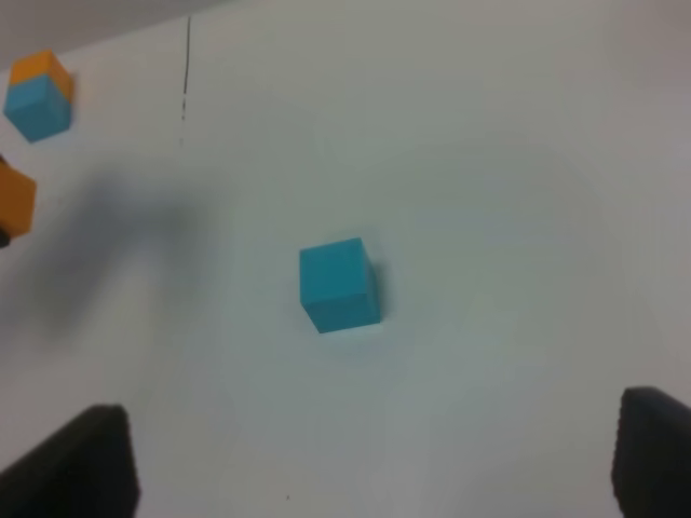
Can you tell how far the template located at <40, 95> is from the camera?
It's 54.8 cm away.
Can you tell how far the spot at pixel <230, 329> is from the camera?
It's 41.8 cm away.
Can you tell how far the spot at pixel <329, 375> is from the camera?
It's 38.4 cm away.
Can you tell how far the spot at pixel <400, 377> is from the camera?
It's 37.3 cm away.
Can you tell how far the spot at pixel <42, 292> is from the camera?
It's 46.7 cm away.
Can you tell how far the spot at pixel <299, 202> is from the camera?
It's 46.7 cm away.
